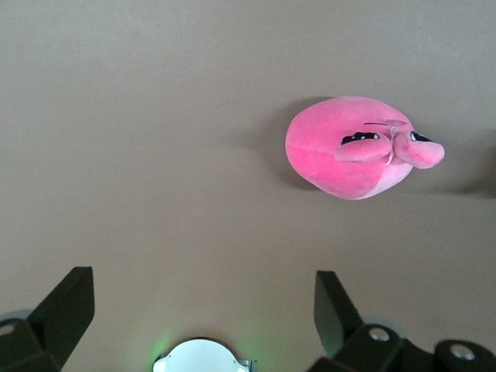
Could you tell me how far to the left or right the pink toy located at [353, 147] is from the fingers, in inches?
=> Right 6.1in
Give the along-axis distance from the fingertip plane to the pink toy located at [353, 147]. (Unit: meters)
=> 0.272m
